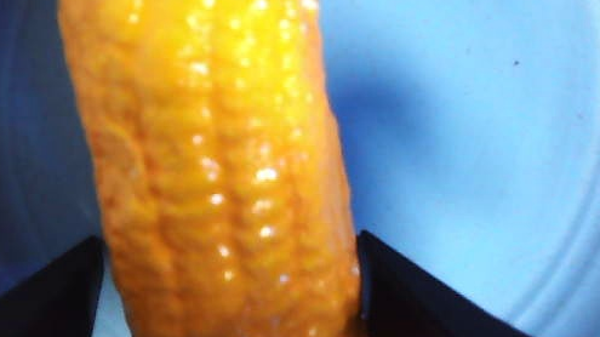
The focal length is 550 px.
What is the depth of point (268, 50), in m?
0.09
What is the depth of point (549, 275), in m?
0.15
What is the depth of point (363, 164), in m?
0.13
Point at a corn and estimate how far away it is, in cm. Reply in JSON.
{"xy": [188, 12], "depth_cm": 8.4}
